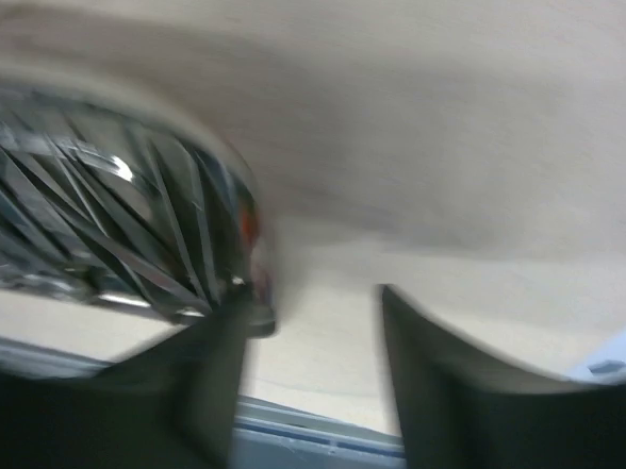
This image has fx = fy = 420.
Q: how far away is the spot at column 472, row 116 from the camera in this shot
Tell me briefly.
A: Roughly 11.6 centimeters from the viewpoint.
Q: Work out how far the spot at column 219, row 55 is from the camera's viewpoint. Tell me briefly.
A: 11.5 centimeters.
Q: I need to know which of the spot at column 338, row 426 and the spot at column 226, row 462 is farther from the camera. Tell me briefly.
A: It's the spot at column 338, row 426.
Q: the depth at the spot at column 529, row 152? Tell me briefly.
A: 12.1 centimeters or so.
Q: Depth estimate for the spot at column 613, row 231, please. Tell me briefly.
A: Its depth is about 13.6 centimeters.
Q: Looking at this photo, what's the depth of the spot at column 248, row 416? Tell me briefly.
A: The camera is 32.4 centimeters from the spot at column 248, row 416.
